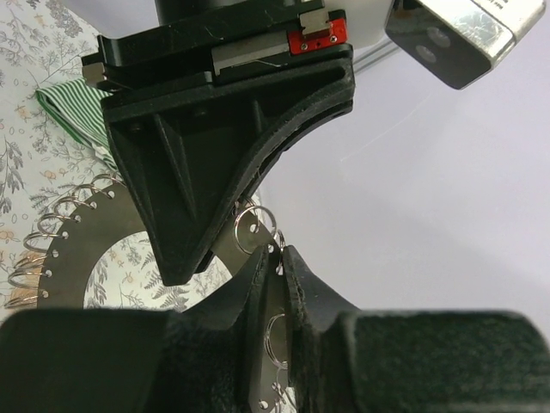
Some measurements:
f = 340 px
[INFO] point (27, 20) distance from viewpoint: 49 cm
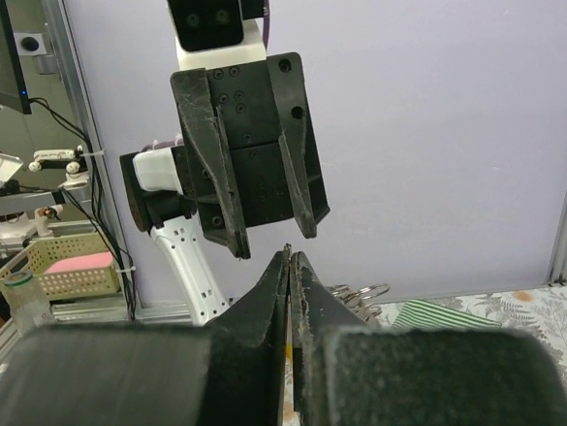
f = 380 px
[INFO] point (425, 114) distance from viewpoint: 76 cm
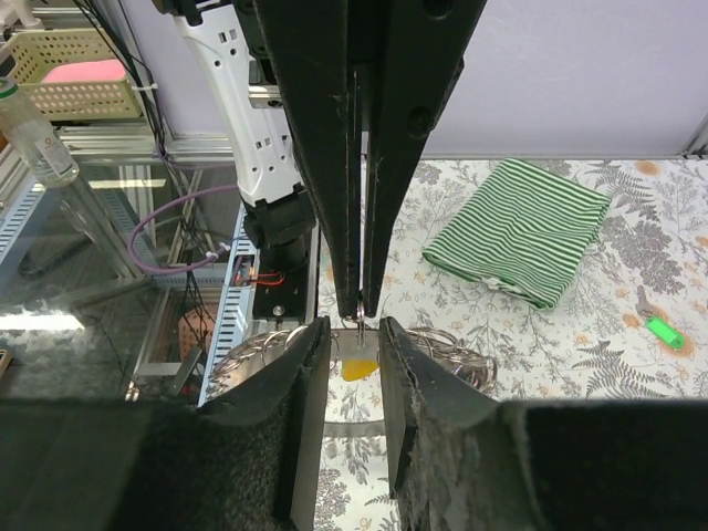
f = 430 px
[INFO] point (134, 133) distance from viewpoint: 83 cm
